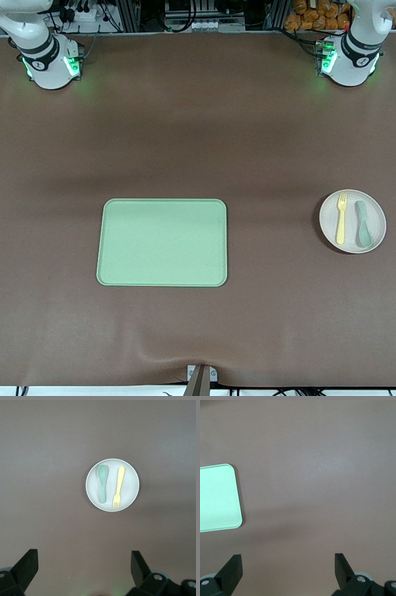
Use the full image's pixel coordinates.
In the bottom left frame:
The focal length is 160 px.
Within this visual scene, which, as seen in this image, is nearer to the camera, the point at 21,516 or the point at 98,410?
the point at 98,410

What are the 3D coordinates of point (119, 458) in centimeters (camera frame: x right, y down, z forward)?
(8.2, -14.9, 60.3)

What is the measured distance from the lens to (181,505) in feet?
2.06

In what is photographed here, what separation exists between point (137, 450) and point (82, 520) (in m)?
0.35

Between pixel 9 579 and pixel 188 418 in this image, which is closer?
pixel 9 579

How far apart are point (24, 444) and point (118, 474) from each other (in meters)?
0.38

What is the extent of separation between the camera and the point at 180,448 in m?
0.59

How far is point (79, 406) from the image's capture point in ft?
1.88

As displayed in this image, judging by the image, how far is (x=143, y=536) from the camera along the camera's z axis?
2.136 ft

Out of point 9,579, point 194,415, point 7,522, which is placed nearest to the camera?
point 9,579

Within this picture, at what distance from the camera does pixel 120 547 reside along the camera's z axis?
26.00 inches

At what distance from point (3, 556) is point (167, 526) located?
712mm

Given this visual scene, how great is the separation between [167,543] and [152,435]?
435 mm

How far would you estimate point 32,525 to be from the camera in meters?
0.65

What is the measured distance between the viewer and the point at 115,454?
60.0 centimetres

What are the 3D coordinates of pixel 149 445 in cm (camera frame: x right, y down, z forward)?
(19.0, -19.5, 59.3)

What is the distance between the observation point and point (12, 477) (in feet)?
2.03
